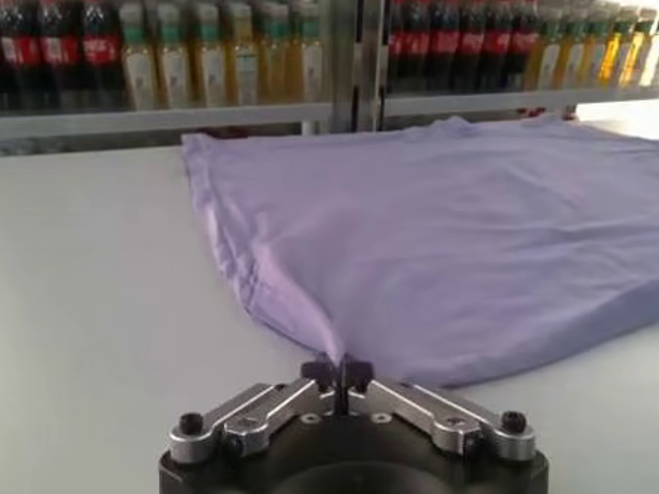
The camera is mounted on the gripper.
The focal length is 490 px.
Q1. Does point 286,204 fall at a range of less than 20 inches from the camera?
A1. Yes.

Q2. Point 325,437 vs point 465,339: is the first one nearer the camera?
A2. Yes.

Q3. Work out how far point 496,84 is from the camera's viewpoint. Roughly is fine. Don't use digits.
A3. Forty-eight inches.

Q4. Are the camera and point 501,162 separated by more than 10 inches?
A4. Yes.

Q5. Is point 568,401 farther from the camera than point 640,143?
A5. No.

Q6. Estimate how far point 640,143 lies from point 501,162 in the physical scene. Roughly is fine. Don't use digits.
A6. Eight inches.

